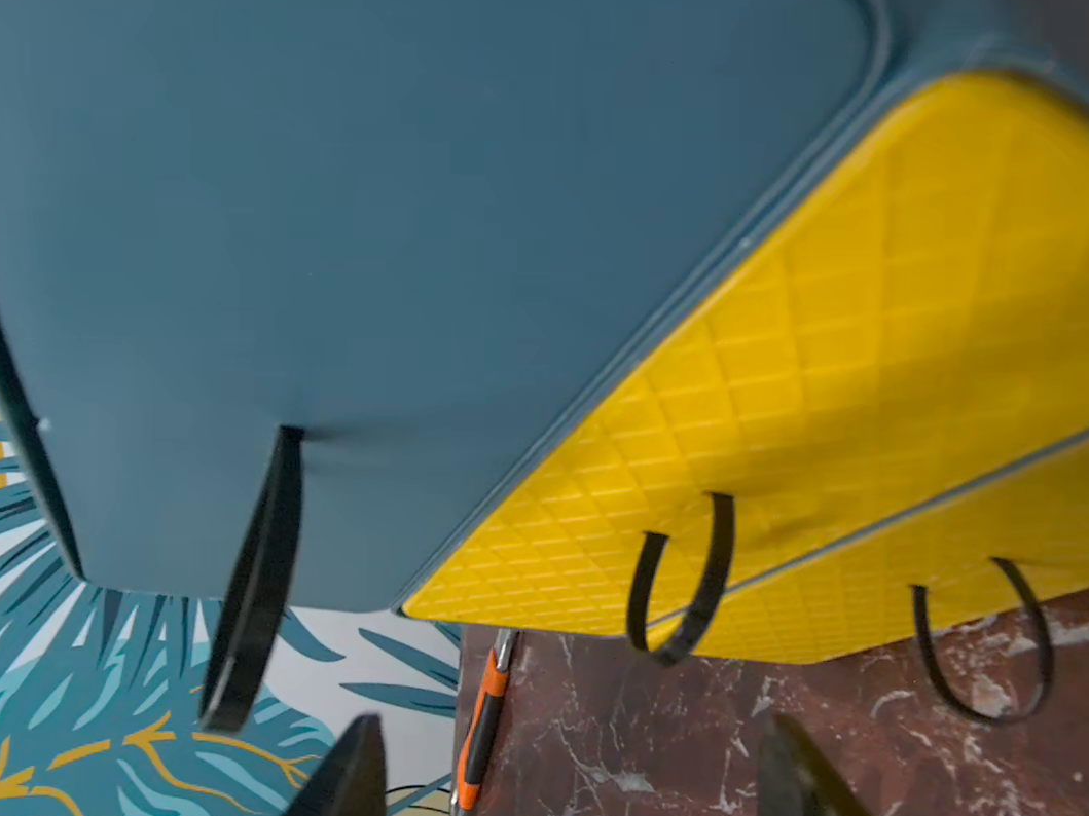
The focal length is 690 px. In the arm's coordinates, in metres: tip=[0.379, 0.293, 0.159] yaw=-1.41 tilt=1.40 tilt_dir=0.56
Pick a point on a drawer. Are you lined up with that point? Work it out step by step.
Drawer: at (1005, 279)
Where the gripper would land, going straight down: (570, 748)
Error right in the picture ≈ 0.066 m
Error up in the picture ≈ 0.034 m
Picture right, in the arm's axes = (cos(yaw), sin(yaw)) = (cos(-1.41), sin(-1.41)) = (0.160, -0.987)
Picture up, in the arm's axes = (-sin(yaw), cos(yaw)) = (0.987, 0.160)
Move = error right × picture right + error up × picture up = 0.066 × (0.160, -0.987) + 0.034 × (0.987, 0.160) = (0.044, -0.060) m
New position = tip + move = (0.379, 0.293) + (0.044, -0.060) = (0.423, 0.233) m
Length of the move = √(0.044² + (-0.060)²) = 0.074 m
Lined up (within 0.02 m)? 0.074 ≥ 0.02, so no
